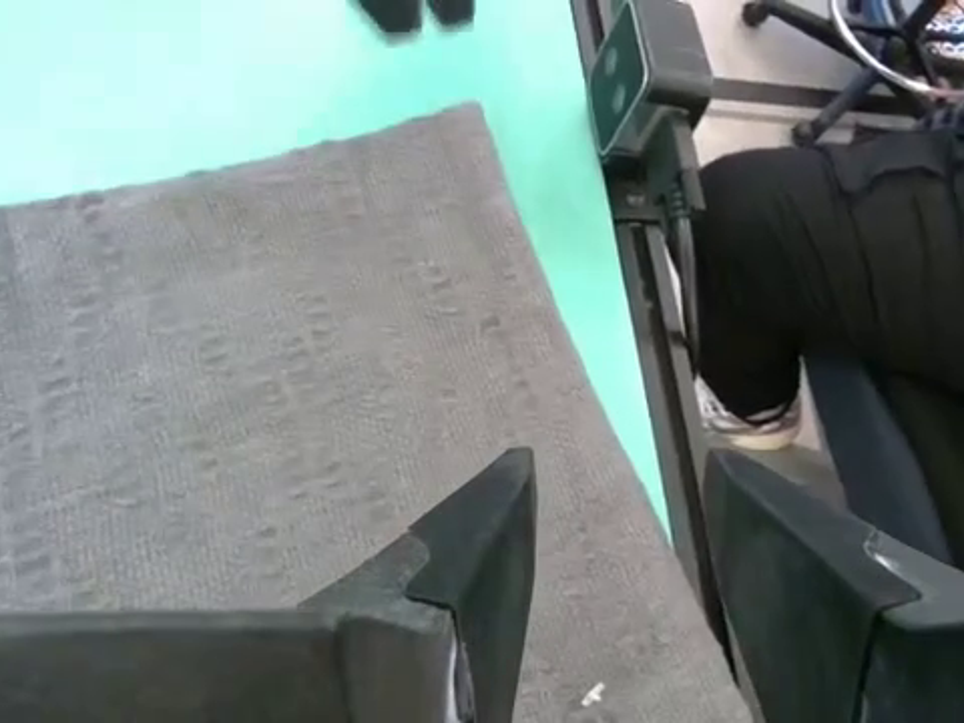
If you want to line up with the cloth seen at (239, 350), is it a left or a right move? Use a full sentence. The cloth seen at (239, 350) lies to the gripper's left.
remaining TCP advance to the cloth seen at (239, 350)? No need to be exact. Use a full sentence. The gripper's remaining advance to be level with the cloth seen at (239, 350) is 0.09 metres.
